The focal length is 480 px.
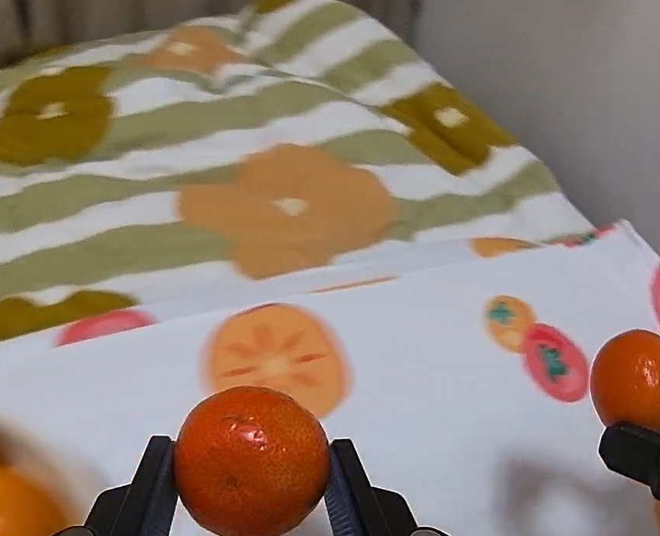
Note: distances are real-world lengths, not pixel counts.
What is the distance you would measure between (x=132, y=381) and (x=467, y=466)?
0.199 metres

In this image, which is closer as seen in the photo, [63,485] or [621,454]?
[621,454]

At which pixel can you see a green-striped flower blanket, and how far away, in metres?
(100, 181), 0.618 metres

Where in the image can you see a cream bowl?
(46, 467)

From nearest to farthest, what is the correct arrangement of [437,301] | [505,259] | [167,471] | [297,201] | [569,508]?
1. [167,471]
2. [569,508]
3. [437,301]
4. [505,259]
5. [297,201]

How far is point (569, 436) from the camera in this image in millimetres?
267

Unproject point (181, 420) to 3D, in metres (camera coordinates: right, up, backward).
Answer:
(-0.080, -0.082, -0.239)

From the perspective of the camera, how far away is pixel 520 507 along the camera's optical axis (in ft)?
0.762

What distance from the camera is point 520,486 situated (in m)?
0.241

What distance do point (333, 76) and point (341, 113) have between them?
0.214m

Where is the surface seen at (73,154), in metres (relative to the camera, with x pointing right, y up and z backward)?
(-0.388, 0.188, -0.652)

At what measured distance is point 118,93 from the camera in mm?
681

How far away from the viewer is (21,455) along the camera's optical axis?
7.36 inches

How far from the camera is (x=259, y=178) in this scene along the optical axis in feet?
2.137

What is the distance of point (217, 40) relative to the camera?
3.102 feet

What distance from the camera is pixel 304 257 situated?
565mm

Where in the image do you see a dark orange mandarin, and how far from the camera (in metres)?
[251, 474], 0.096 metres

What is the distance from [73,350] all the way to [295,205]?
1.314 feet

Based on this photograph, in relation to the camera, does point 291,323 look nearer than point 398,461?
No

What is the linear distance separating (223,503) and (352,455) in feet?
0.105

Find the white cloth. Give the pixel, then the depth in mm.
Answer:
(409, 444), 250 mm
